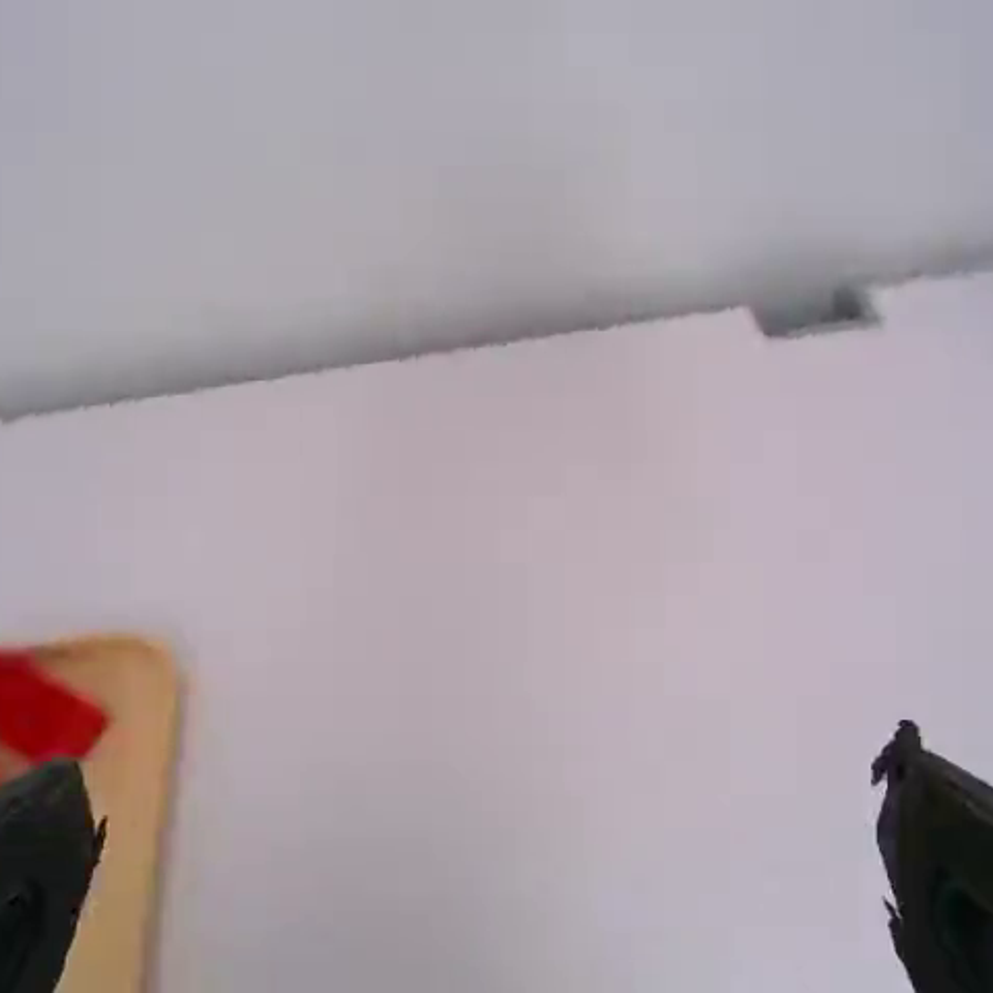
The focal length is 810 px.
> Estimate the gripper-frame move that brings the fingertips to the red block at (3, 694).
left by 8.1 in, down by 6.0 in and forward by 8.0 in
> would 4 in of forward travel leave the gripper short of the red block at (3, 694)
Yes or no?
yes
